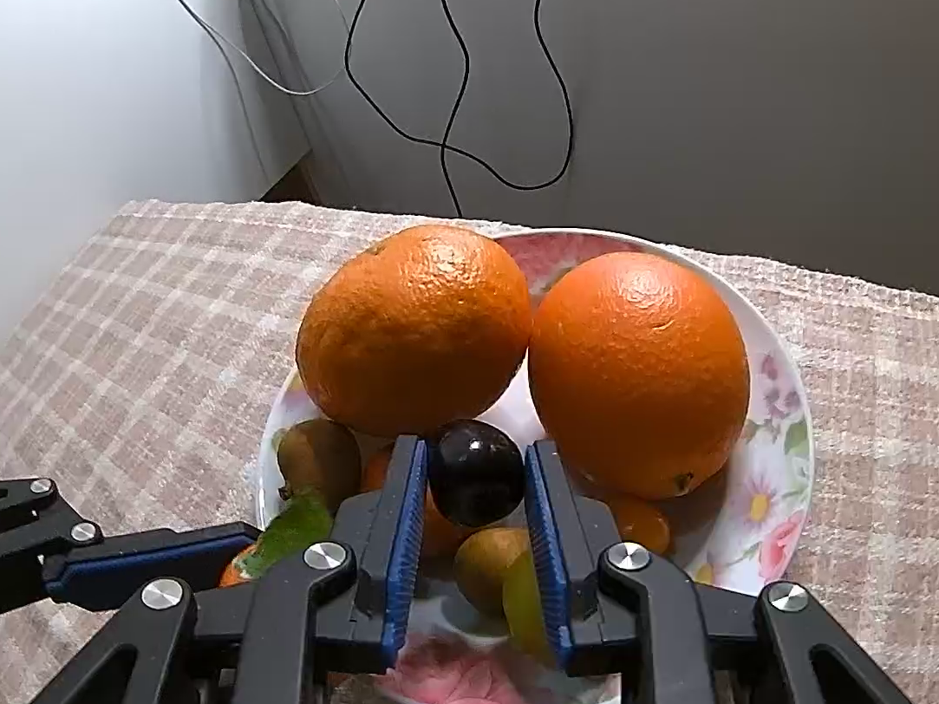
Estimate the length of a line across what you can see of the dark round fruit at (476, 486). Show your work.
Real size ≈ 2.5 cm
Edge pixels: (476, 420), (476, 527)
Size in pixels = 527 − 420 = 107 px
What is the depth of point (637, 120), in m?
0.482
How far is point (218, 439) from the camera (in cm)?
22.0
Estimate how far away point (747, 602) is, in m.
0.068
